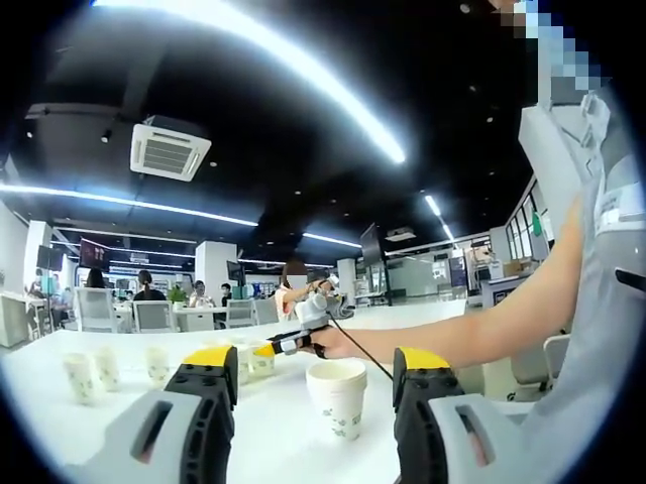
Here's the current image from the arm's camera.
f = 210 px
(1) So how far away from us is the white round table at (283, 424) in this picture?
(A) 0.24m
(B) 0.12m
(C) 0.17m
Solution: A
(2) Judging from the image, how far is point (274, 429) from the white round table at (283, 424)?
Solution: 0.02m.
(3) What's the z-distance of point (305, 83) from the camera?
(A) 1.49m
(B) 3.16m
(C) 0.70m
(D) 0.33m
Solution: A
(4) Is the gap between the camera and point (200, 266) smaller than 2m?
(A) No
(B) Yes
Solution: A
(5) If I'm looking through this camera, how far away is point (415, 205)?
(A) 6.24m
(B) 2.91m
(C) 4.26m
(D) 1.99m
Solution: C
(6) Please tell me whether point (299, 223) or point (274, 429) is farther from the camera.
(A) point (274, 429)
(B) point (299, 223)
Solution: B
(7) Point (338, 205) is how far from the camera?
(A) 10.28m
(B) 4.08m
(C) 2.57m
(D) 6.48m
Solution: B
